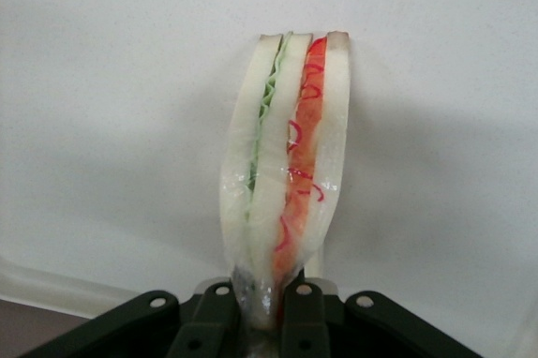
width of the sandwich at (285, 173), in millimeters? 47 millimeters
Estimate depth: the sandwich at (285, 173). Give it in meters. 0.138 meters
